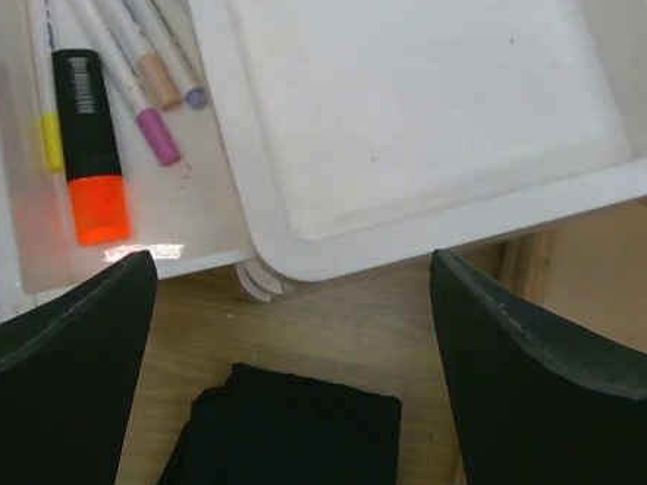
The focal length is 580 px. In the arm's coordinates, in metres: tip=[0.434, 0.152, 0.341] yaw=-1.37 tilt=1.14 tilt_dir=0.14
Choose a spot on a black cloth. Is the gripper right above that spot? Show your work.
Black cloth: at (282, 456)
Going straight down, the gripper lands at: (253, 321)
Offset right in the picture ≈ 0.018 m
Offset up in the picture ≈ -0.090 m
Picture right, in the arm's axes = (cos(yaw), sin(yaw)) = (cos(-1.37), sin(-1.37)) = (0.199, -0.980)
Picture up, in the arm's axes = (-sin(yaw), cos(yaw)) = (0.980, 0.199)
Move = offset right × picture right + offset up × picture up = 0.018 × (0.199, -0.980) + (-0.090) × (0.980, 0.199) = (-0.085, -0.036) m
New position = tip + move = (0.434, 0.152) + (-0.085, -0.036) = (0.349, 0.116) m
Length of the move = √((-0.085)² + (-0.036)²) = 0.092 m
Lined up (within 0.02 m)? 0.092 ≥ 0.02, so no
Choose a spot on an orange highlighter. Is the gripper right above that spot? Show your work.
Orange highlighter: at (90, 142)
Going straight down, the gripper lands at: (253, 321)
Offset right in the picture ≈ -0.091 m
Offset up in the picture ≈ 0.082 m
Picture right, in the arm's axes = (cos(yaw), sin(yaw)) = (cos(-1.37), sin(-1.37)) = (0.199, -0.980)
Picture up, in the arm's axes = (-sin(yaw), cos(yaw)) = (0.980, 0.199)
Move = offset right × picture right + offset up × picture up = -0.091 × (0.199, -0.980) + 0.082 × (0.980, 0.199) = (0.062, 0.105) m
New position = tip + move = (0.434, 0.152) + (0.062, 0.105) = (0.496, 0.257) m
Length of the move = √(0.062² + 0.105²) = 0.122 m
Lined up (within 0.02 m)? 0.122 ≥ 0.02, so no
